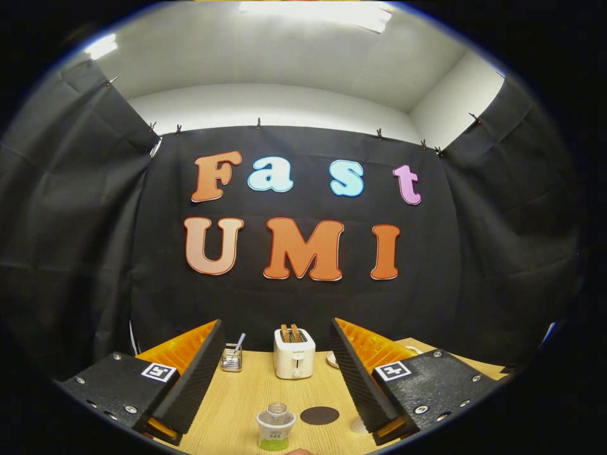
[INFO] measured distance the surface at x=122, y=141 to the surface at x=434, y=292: 77.0 inches
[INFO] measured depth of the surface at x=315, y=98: 78.9 inches
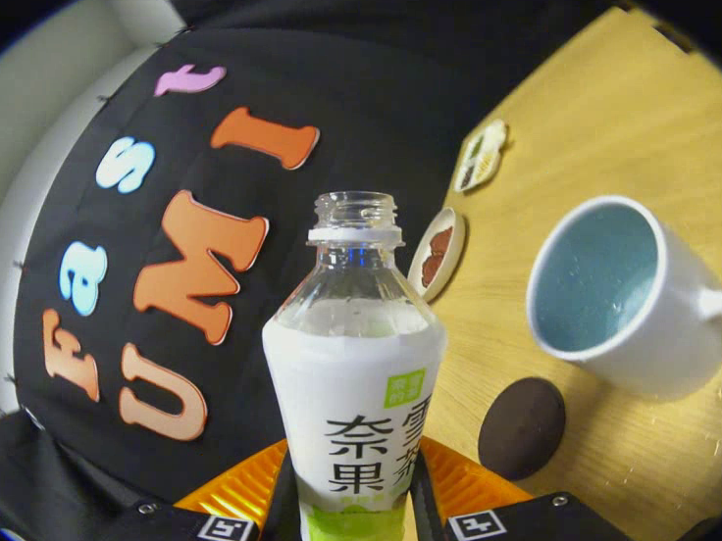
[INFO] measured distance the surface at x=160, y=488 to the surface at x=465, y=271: 43.0 inches
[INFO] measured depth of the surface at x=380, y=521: 3.7 inches
